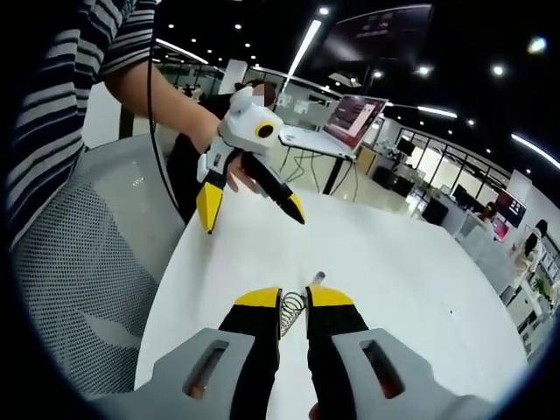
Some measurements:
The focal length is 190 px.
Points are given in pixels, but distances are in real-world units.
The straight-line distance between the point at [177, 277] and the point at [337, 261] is 28.5 centimeters.
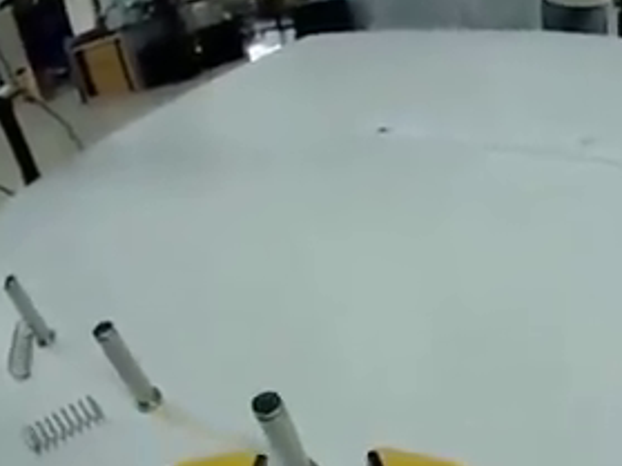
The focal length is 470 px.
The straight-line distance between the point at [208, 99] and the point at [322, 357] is 65.7 centimeters.
